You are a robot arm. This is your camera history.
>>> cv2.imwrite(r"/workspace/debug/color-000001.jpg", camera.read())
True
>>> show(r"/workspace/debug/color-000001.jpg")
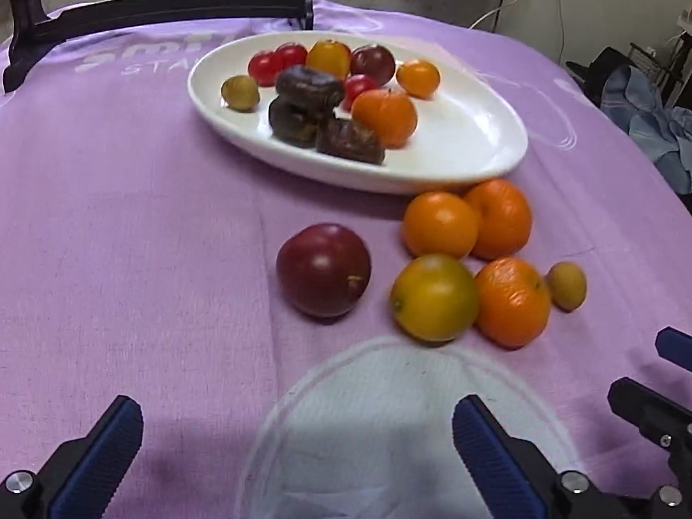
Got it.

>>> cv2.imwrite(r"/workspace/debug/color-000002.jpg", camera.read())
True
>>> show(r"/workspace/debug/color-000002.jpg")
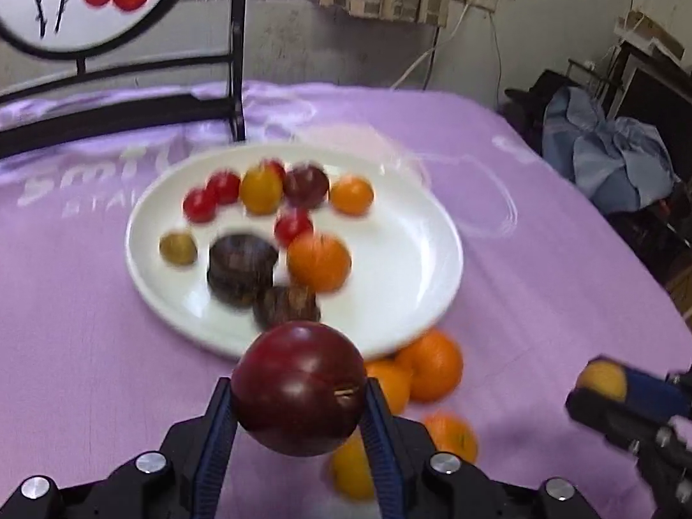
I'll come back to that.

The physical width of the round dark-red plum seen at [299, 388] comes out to 0.037 meters.
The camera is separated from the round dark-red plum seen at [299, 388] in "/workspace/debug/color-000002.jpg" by 0.097 meters.
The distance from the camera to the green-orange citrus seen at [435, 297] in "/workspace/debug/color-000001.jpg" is 0.151 meters.
